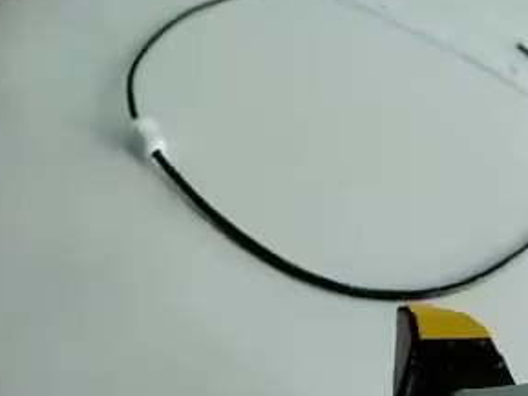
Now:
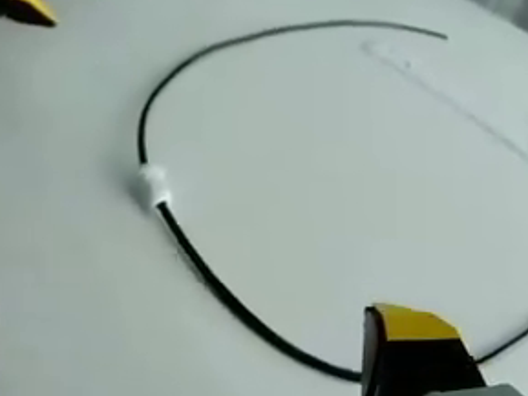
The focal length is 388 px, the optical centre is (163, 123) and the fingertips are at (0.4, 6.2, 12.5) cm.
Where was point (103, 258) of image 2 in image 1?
[105, 209]
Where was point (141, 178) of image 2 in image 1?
[134, 132]
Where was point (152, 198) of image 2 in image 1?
[147, 147]
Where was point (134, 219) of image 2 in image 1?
[131, 170]
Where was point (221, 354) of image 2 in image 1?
[231, 287]
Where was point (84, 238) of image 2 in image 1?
[85, 193]
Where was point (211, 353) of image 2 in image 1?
[220, 286]
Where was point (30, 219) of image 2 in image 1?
[30, 184]
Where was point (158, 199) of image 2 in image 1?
[152, 148]
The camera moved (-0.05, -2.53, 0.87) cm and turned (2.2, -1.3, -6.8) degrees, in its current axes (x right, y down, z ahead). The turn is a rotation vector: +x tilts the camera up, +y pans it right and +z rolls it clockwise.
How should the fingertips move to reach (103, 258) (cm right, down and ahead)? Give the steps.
In image 1: (105, 209)
Lens distortion: too large to triangulate
Estimated depth ≈ 23.7 cm
Right of the camera ≈ -3.9 cm
Down from the camera ≈ 8.7 cm
From the fingertips = (right, down, depth) − fingertips = (-3.9, 8.7, 23.7) − (0.4, 6.2, 12.5) = (-4.3, 2.5, 11.2) cm
If I closed now, would that point be between the fingertips? no
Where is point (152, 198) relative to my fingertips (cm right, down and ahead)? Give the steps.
In image 1: (147, 147)
Lens distortion: small
Without the rotation = (147, 147) rotated by (-2.2, 1.3, 6.8) degrees = (152, 160)
Shift in y = 160 − 198 = -38 px
Pixels from centre = 160 − 123 = 37 px
Depth = (focal length × move down − pixels from centre × move ahead) ÷ shift = (388 × (-2.53) − 37 × 0.87) ÷ (-38) = (-981.64 − 32.19) ÷ (-38) = -1013.83 ÷ (-38) = 26.7 cm
Right of the camera = (x − centre x) × depth ÷ focal length = (152 − 163) × 26.7 ÷ 388 = -0.8 cm
Down from the camera = (y − centre y) × depth ÷ focal length = (198 − 123) × 26.7 ÷ 388 = 5.2 cm
From the fingertips = (right, down, depth) − fingertips = (-0.8, 5.2, 26.7) − (0.4, 6.2, 12.5) = (-1.2, -1.0, 14.2) cm
If I closed now, would that point be between the fingertips? no
